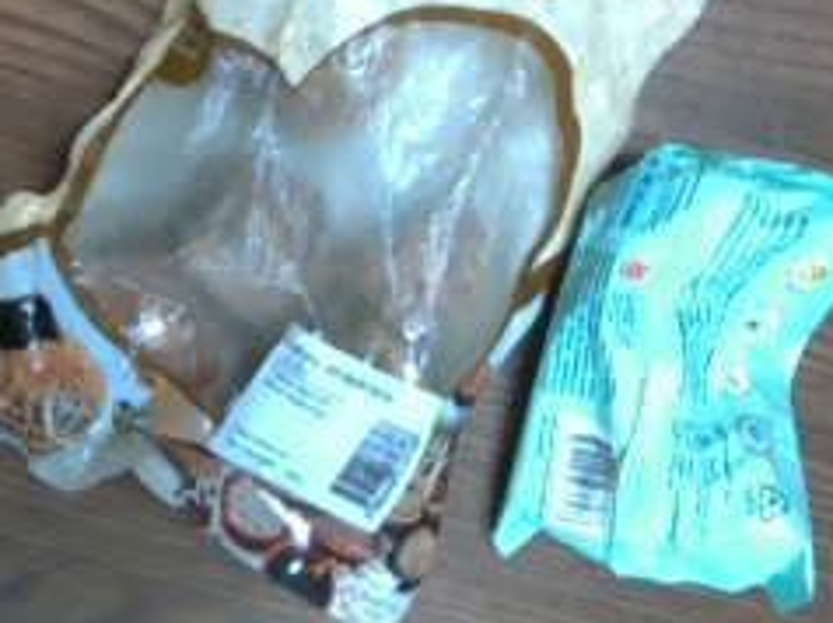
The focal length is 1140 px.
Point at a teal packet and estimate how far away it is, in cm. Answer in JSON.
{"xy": [733, 243], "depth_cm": 28.7}
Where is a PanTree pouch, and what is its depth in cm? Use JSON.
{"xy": [250, 302], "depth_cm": 27.7}
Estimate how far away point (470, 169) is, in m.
0.290
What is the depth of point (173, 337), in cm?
27.8
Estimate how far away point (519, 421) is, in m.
0.317
